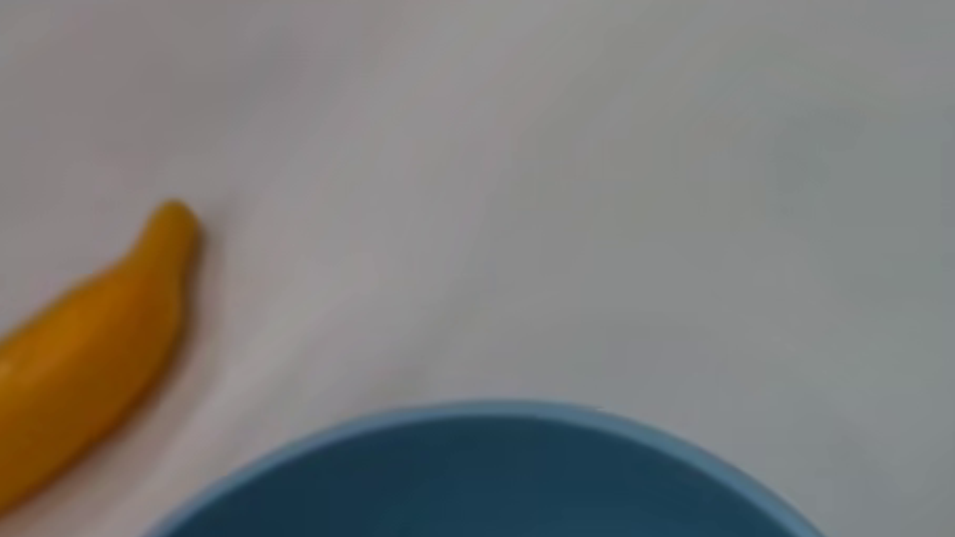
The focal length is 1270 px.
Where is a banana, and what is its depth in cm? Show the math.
Location: (64, 367)
Endpoints: (32, 316), (117, 429)
Apparent size = √((117 − 32)² + (429 − 316)²) = 141 px
Real size ≈ 3.5 cm
Distance from the camera = focal length × real size / apparent size = 1270 × 3.5 / 141 = 31.5 cm
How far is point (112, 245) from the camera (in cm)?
37.4
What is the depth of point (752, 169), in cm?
30.8
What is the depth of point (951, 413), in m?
0.251
